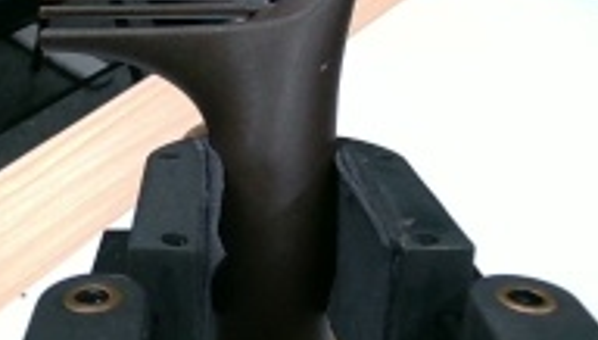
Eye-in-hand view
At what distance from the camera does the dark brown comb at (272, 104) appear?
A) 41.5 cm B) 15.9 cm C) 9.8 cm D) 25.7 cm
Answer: C
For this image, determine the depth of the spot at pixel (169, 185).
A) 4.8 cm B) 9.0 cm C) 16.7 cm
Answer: B
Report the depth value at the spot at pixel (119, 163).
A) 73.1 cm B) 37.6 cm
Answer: B
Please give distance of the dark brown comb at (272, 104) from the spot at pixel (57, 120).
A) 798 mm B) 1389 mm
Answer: B
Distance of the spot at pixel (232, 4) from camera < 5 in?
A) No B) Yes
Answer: B
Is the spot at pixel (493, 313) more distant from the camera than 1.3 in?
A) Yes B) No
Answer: A
